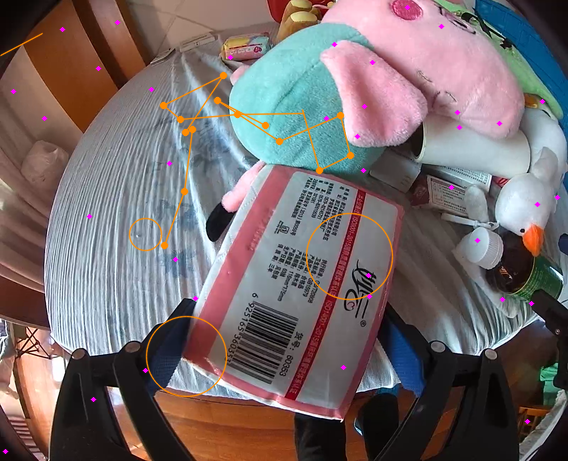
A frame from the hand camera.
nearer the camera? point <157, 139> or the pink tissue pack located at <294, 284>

The pink tissue pack located at <294, 284>

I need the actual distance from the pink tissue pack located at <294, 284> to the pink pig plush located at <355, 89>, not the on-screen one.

~0.086 meters

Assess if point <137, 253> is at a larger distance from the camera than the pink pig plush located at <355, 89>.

Yes

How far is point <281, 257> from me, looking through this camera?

~0.089 meters

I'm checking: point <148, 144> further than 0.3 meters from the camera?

No

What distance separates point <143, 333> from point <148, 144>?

~0.209 meters

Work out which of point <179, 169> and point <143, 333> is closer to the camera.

Point <143, 333>

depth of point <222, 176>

~0.173 meters

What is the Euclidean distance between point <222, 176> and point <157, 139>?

~0.123 meters

